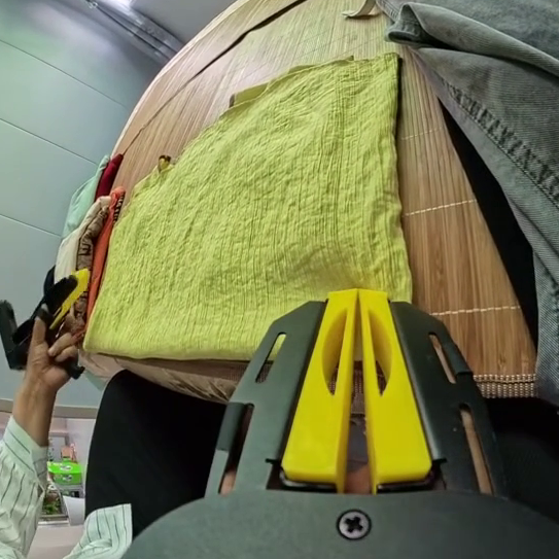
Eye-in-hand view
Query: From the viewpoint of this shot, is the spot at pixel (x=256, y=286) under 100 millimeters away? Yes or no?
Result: No
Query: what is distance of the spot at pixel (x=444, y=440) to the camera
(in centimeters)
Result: ~5 centimeters
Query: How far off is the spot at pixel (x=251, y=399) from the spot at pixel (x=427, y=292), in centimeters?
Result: ~12 centimeters
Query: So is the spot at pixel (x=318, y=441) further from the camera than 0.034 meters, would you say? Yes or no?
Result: Yes
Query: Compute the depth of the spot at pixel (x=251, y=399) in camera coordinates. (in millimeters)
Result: ~77 millimeters
